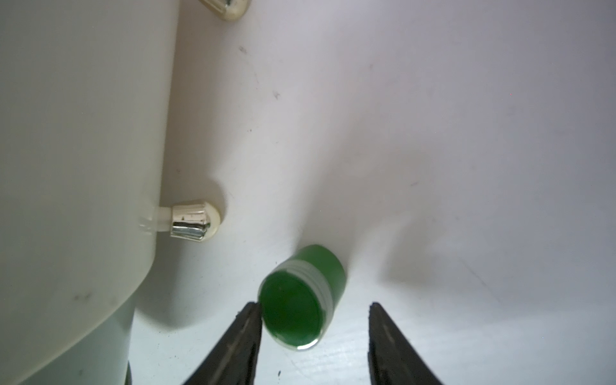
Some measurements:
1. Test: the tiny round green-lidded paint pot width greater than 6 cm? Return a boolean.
false
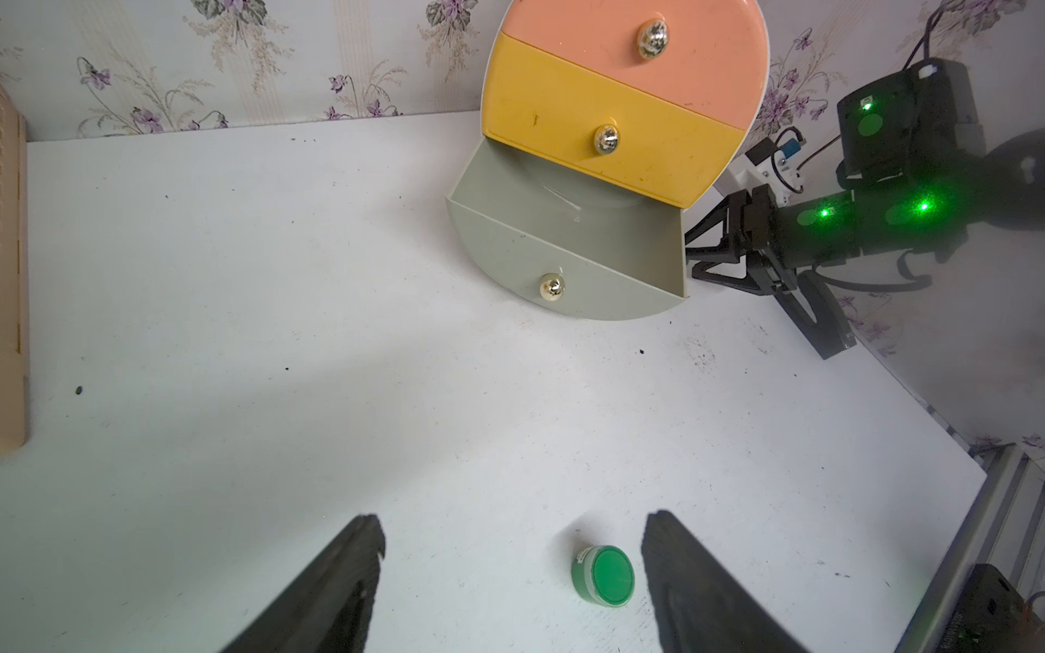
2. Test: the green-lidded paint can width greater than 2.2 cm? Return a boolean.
true
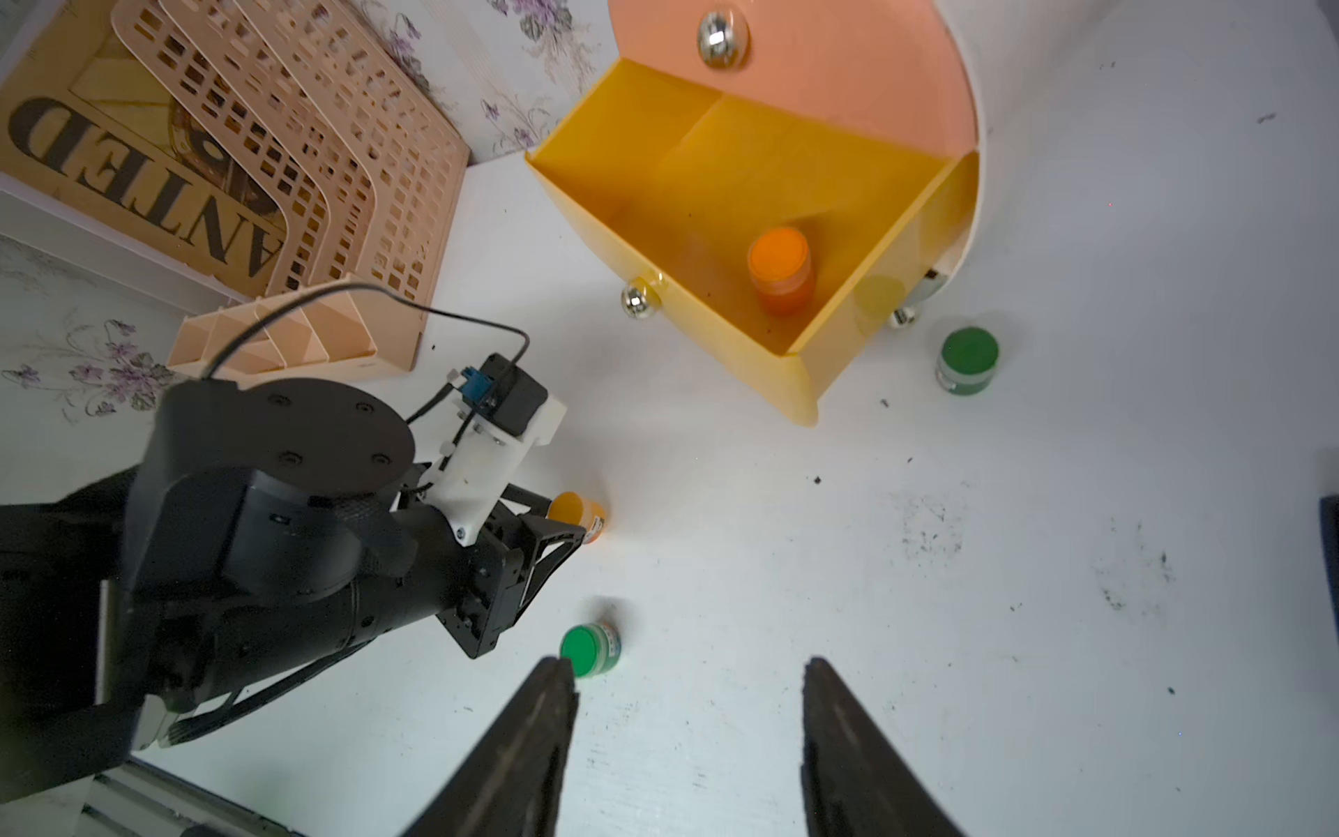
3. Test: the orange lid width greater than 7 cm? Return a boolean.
false
